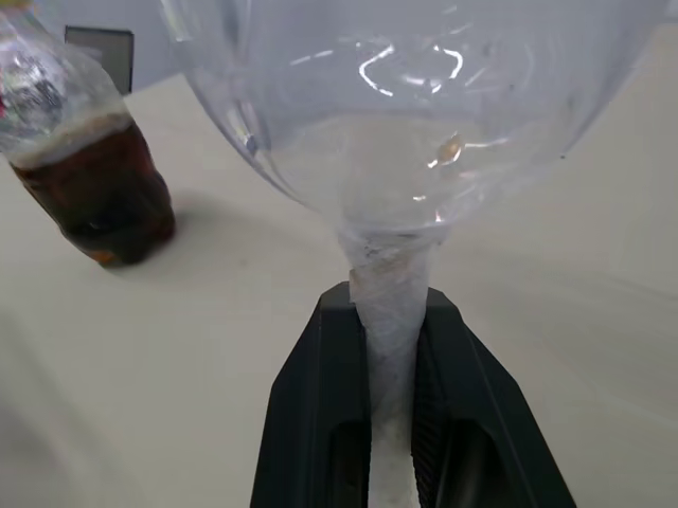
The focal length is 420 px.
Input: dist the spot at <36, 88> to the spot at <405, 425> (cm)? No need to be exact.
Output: 24 cm
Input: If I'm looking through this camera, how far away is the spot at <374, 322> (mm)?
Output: 71 mm
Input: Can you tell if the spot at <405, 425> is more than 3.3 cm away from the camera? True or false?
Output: True
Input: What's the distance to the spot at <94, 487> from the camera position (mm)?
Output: 156 mm
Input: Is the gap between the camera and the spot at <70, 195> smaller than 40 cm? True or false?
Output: True
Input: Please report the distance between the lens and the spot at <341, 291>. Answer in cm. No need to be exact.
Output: 8 cm
